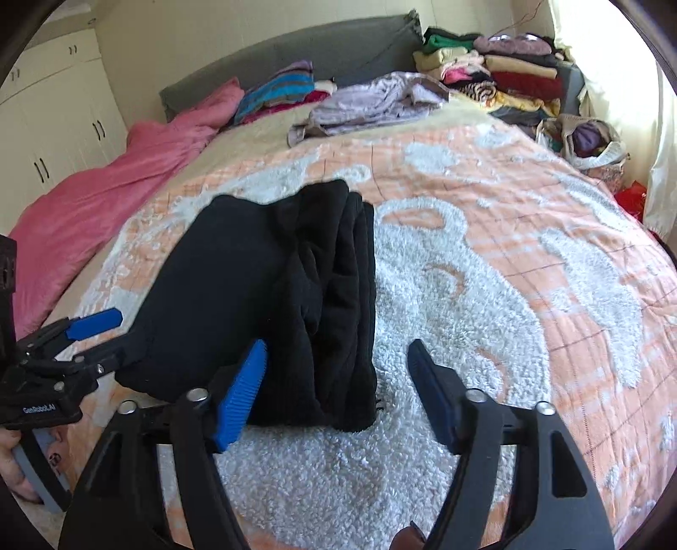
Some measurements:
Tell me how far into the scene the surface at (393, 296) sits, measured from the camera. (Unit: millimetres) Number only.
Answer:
198
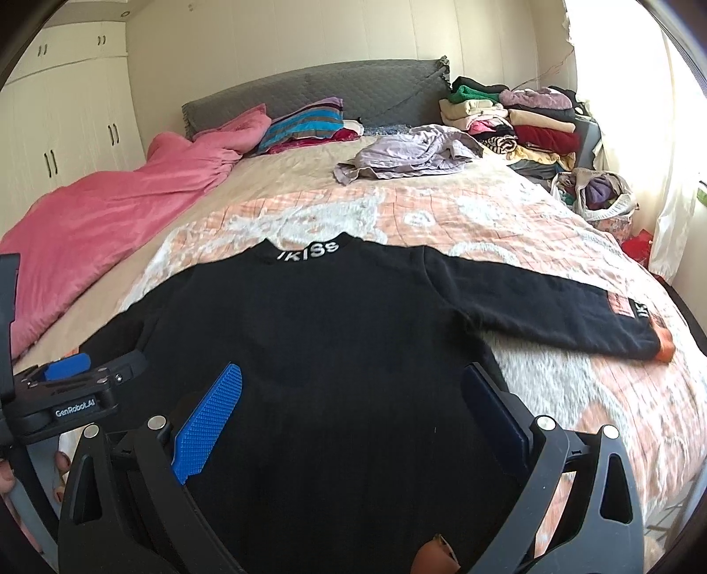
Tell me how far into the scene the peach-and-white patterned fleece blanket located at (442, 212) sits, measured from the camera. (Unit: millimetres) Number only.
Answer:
492
